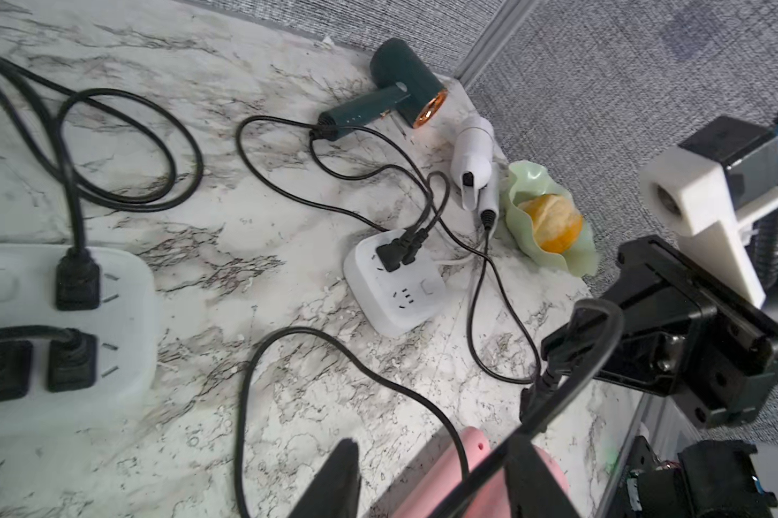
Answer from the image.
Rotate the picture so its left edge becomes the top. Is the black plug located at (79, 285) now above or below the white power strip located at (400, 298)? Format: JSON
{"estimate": "above"}
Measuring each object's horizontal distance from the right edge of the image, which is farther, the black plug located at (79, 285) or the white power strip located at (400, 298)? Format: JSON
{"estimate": "the black plug"}
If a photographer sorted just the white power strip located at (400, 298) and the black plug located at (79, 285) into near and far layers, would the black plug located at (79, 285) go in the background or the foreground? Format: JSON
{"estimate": "the foreground"}
